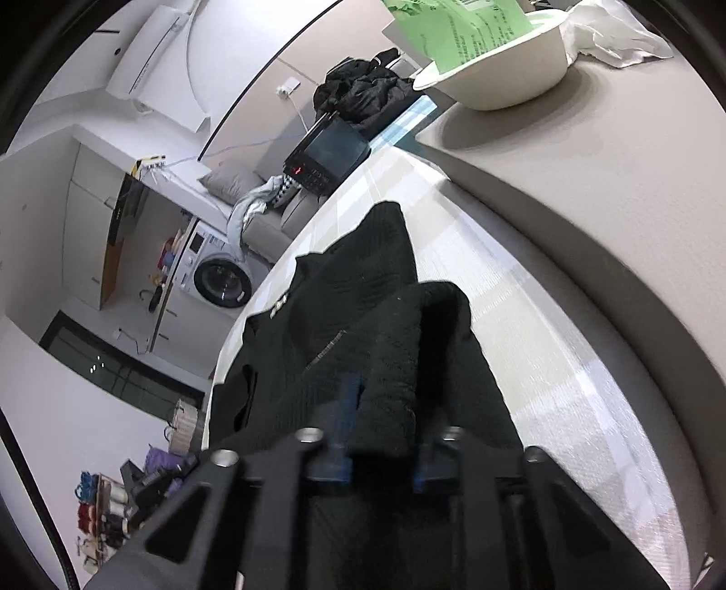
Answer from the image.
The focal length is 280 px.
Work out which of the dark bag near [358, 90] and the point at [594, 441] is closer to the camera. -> The point at [594, 441]
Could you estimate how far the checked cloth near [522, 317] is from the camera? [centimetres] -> Approx. 14.7 centimetres
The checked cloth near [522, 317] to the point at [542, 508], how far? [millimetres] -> Approx. 120 millimetres
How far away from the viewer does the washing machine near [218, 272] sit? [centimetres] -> Approx. 217.3 centimetres
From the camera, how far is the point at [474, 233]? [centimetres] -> Approx. 21.0 centimetres
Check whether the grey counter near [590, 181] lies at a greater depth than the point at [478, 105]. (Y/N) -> N
